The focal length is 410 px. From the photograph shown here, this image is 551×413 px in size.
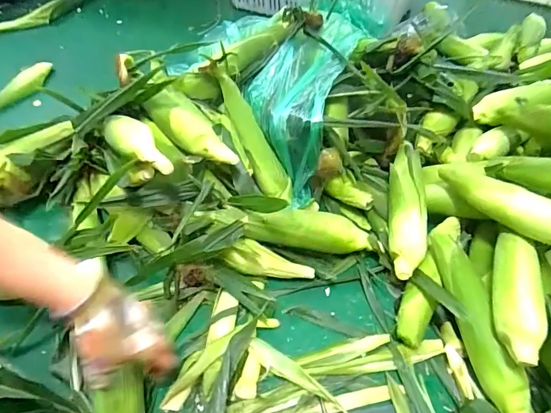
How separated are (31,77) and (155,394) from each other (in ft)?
2.65

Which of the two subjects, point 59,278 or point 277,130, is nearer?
point 59,278

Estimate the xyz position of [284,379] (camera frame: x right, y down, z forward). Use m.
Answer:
(0.012, 0.218, 0.515)

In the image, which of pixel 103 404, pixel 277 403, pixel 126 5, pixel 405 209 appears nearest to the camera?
pixel 103 404

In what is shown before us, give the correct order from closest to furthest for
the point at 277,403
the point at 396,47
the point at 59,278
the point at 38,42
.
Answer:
the point at 59,278
the point at 277,403
the point at 396,47
the point at 38,42

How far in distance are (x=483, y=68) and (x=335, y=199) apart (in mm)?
417

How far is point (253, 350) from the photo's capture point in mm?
535

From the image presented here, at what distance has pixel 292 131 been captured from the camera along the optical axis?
0.66 meters

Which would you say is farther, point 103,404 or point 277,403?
point 277,403

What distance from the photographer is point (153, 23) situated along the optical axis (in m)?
1.20

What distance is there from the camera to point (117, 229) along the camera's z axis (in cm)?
63.7

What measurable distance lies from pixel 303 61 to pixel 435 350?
20.20 inches

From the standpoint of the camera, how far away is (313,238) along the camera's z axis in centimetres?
60.8

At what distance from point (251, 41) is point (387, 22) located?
1.606 feet

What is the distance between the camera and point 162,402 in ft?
1.63

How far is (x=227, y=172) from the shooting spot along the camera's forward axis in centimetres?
67.8

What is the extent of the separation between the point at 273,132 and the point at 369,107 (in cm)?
16.9

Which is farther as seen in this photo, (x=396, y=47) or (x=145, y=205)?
(x=396, y=47)

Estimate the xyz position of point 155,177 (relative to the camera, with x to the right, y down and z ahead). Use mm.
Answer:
(-176, -43, 604)

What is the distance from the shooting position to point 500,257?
54.7 centimetres

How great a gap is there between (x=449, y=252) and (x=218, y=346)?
1.112 feet

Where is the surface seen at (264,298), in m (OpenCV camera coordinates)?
(-0.016, 0.132, 0.587)

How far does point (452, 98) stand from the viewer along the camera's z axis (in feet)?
2.41
